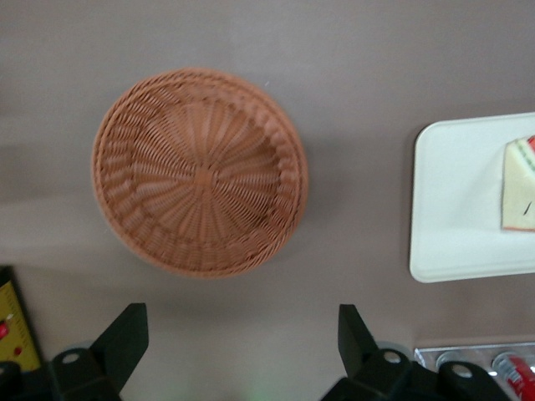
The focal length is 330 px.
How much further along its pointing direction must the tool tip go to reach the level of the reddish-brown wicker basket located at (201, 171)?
Around 32.9cm forward.
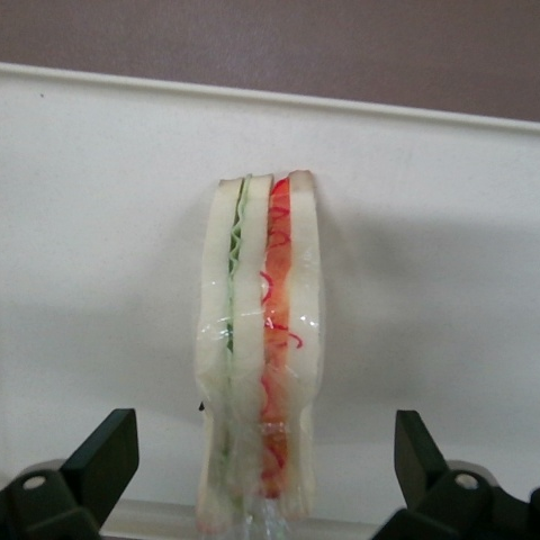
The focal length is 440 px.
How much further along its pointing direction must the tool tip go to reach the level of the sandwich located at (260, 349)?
Around 0.5cm forward.
